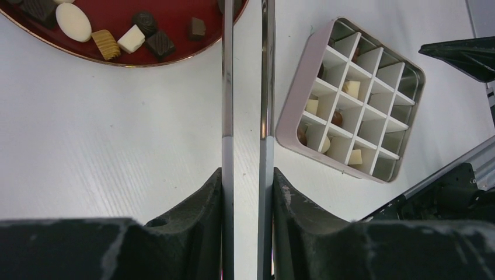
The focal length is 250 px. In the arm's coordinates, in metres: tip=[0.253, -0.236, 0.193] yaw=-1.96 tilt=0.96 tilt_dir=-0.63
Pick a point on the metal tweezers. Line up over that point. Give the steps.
Metal tweezers: at (267, 140)
Where the gripper would land: (203, 160)
Error right in the image ≈ -0.004 m
Error up in the image ≈ 0.018 m
Image right, in the arm's axes = (cos(yaw), sin(yaw)) = (cos(-1.96), sin(-1.96)) = (-0.379, -0.925)
Image up, in the arm's axes = (-sin(yaw), cos(yaw)) = (0.925, -0.379)
Move = error right * image right + error up * image up = -0.004 * (-0.379, -0.925) + 0.018 * (0.925, -0.379) = (0.018, -0.003) m
Target = tip + move = (0.253, -0.236) + (0.018, -0.003) = (0.271, -0.239) m
Distance to move = sqrt(0.018^2 + (-0.003)^2) = 0.018 m
Lined up before the move (within 0.02 m)? 0.018 < 0.02, so yes
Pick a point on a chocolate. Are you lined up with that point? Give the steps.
Chocolate: at (160, 46)
Where the gripper would land: (203, 160)
Error right in the image ≈ -0.051 m
Error up in the image ≈ 0.133 m
Image right, in the arm's axes = (cos(yaw), sin(yaw)) = (cos(-1.96), sin(-1.96)) = (-0.379, -0.925)
Image up, in the arm's axes = (-sin(yaw), cos(yaw)) = (0.925, -0.379)
Move = error right * image right + error up * image up = -0.051 * (-0.379, -0.925) + 0.133 * (0.925, -0.379) = (0.142, -0.003) m
Target = tip + move = (0.253, -0.236) + (0.142, -0.003) = (0.395, -0.239) m
Distance to move = sqrt(0.142^2 + (-0.003)^2) = 0.142 m
Lined up (within 0.02 m)? 0.142 >= 0.02, so no
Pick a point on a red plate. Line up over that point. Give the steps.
Red plate: at (108, 13)
Where the gripper would land: (203, 160)
Error right in the image ≈ -0.107 m
Error up in the image ≈ 0.169 m
Image right, in the arm's axes = (cos(yaw), sin(yaw)) = (cos(-1.96), sin(-1.96)) = (-0.379, -0.925)
Image up, in the arm's axes = (-sin(yaw), cos(yaw)) = (0.925, -0.379)
Move = error right * image right + error up * image up = -0.107 * (-0.379, -0.925) + 0.169 * (0.925, -0.379) = (0.197, 0.035) m
Target = tip + move = (0.253, -0.236) + (0.197, 0.035) = (0.450, -0.201) m
Distance to move = sqrt(0.197^2 + 0.035^2) = 0.200 m
Lined up before the move (within 0.02 m)? 0.200 >= 0.02, so no
